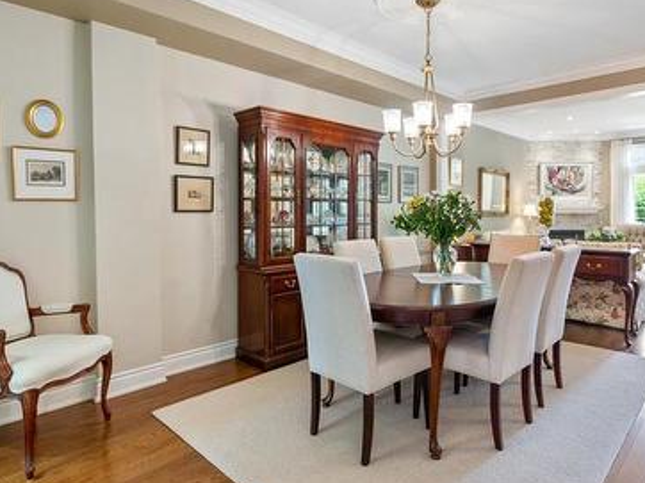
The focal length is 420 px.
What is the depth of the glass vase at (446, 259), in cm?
284.3
